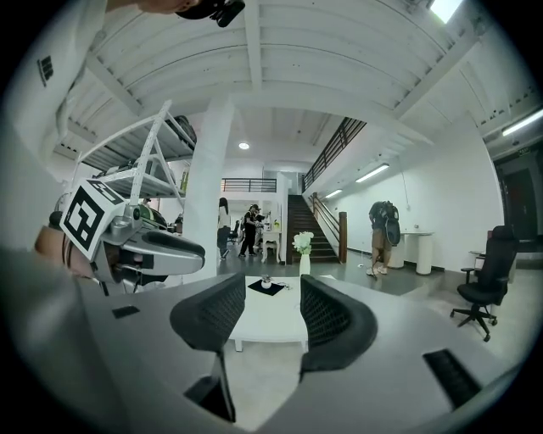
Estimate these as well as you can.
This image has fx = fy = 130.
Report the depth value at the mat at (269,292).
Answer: 70.7 centimetres
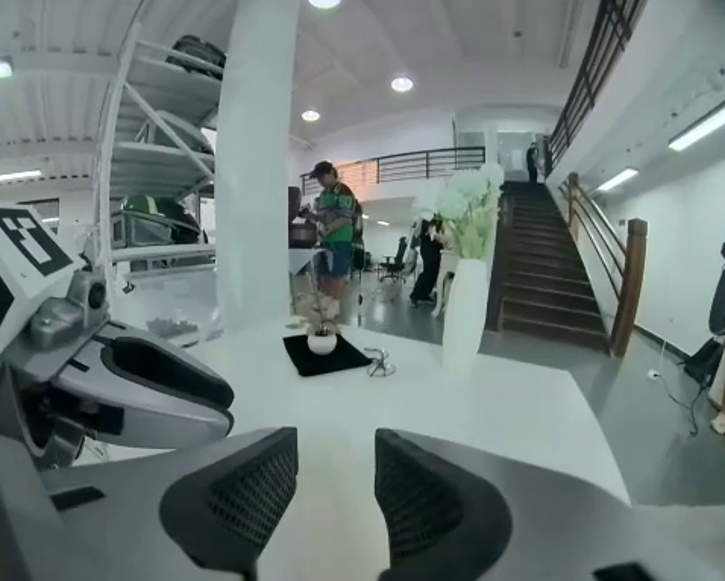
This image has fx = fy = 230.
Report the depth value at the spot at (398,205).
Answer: 594.0 centimetres
